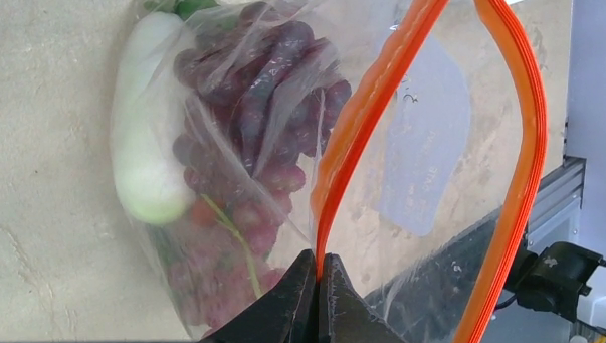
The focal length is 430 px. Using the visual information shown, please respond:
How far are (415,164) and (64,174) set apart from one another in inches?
13.49

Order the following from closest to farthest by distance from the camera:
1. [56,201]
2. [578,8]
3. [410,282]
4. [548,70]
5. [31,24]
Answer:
1. [31,24]
2. [56,201]
3. [410,282]
4. [548,70]
5. [578,8]

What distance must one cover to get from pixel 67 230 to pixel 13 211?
0.033m

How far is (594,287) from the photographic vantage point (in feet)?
1.513

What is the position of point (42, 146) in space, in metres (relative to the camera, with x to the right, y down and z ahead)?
(-0.162, -0.015, 0.286)

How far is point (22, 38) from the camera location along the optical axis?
27.0 cm

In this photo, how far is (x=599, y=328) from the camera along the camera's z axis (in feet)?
1.491

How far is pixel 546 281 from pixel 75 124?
1.681 ft

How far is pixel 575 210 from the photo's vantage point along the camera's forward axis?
751mm

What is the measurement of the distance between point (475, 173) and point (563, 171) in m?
0.271

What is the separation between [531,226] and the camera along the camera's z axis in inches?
26.29

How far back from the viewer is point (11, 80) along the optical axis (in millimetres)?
271

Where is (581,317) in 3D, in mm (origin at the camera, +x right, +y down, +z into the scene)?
(323, 169, 466)

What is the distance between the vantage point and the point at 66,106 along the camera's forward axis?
0.289 meters

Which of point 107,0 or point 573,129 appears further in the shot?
point 573,129

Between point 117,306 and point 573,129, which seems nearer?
point 117,306

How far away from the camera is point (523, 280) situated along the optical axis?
0.528 meters

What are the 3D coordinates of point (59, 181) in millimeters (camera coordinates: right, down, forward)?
(-157, 7, 295)

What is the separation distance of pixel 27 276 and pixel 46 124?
100mm

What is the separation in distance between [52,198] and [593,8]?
0.752m

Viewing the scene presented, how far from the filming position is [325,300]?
98 millimetres

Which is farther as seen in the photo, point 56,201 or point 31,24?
point 56,201

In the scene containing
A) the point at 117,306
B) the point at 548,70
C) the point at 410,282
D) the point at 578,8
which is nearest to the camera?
the point at 117,306
